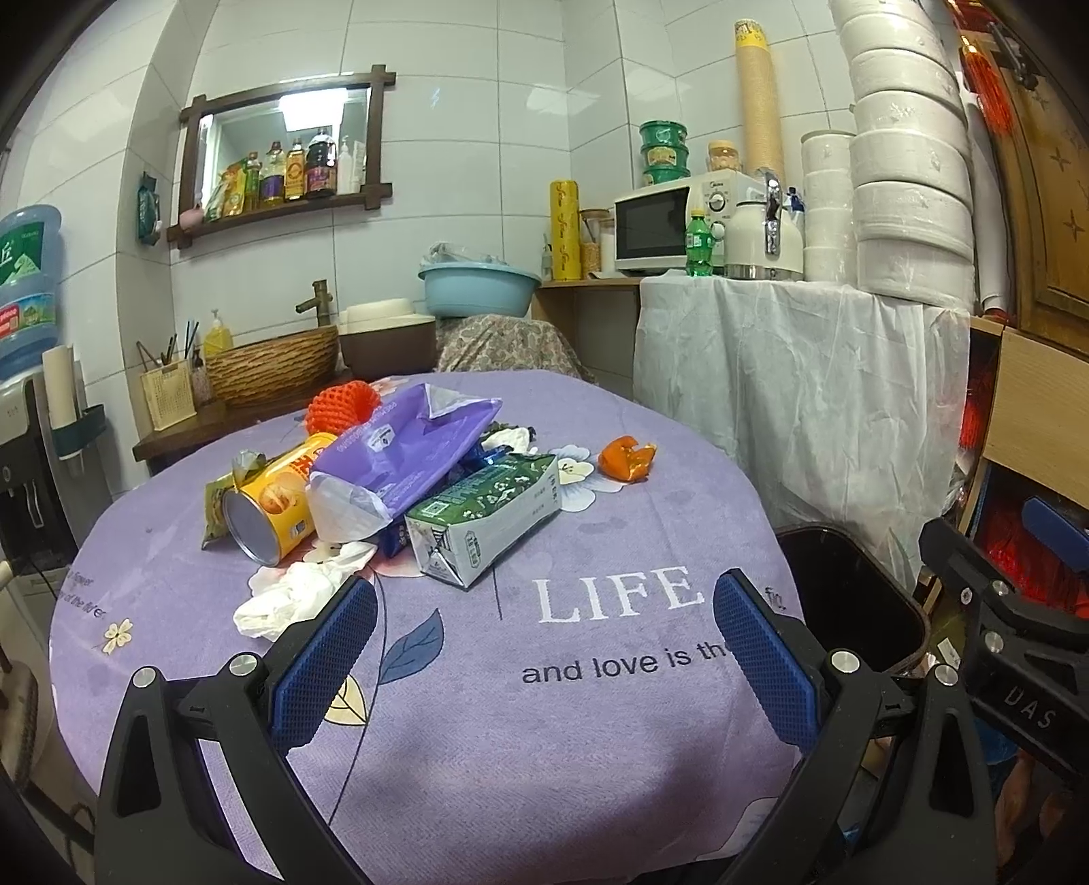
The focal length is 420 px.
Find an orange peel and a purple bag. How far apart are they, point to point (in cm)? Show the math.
Orange peel: at (627, 460), depth ≈ 38.0 cm
Purple bag: at (409, 443), depth ≈ 33.0 cm
Offset in the image plane ≈ 18.6 cm
Depth offset = 38.0 − 33.0 = 5.0 cm
Straight-line distance = √(offset in the image plane² + depth offset²) = √(18.6² + 5.0²) = 19.3 cm
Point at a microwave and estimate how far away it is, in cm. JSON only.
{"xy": [674, 225], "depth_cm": 90.2}
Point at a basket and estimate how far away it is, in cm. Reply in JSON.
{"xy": [273, 372], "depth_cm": 78.4}
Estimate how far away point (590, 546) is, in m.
0.288
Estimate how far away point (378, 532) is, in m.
0.264
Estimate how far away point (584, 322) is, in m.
1.499
